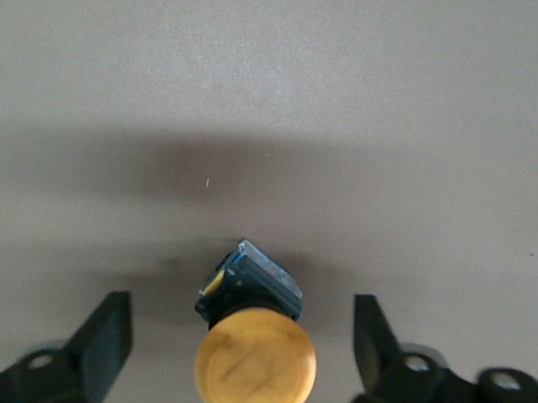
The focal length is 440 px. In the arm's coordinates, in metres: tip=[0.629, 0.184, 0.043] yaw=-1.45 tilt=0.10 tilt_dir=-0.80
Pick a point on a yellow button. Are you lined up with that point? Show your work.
Yellow button: at (256, 358)
Going straight down, the gripper lands at: (246, 310)
Gap right in the picture ≈ 0.003 m
Gap up in the picture ≈ -0.001 m
Picture right, in the arm's axes = (cos(yaw), sin(yaw)) = (cos(-1.45), sin(-1.45)) = (0.121, -0.993)
Picture up, in the arm's axes = (-sin(yaw), cos(yaw)) = (0.993, 0.121)
Move = gap right × picture right + gap up × picture up = 0.003 × (0.121, -0.993) + (-0.001) × (0.993, 0.121) = (-0.001, -0.003) m
Target = tip + move = (0.629, 0.184) + (-0.001, -0.003) = (0.628, 0.181) m
Distance to move = √((-0.001)² + (-0.003)²) = 0.003 m
Lined up (within 0.02 m)? 0.003 < 0.02, so yes
